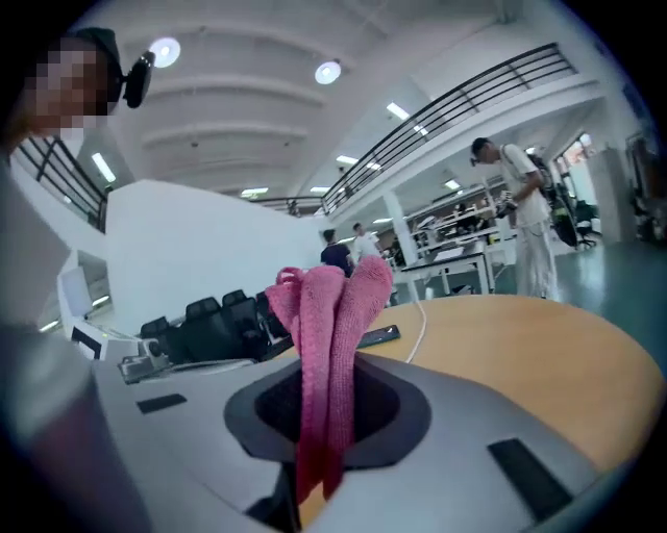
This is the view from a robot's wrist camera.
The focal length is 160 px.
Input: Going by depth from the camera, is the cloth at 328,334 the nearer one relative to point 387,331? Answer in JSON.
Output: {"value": true}
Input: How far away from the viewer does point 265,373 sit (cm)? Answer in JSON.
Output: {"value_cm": 6.7}
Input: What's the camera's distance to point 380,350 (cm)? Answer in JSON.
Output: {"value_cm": 54.3}
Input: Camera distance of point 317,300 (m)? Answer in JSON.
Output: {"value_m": 0.095}
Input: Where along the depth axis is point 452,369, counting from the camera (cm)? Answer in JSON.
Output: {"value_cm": 31.7}
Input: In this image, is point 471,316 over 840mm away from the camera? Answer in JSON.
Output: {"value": false}
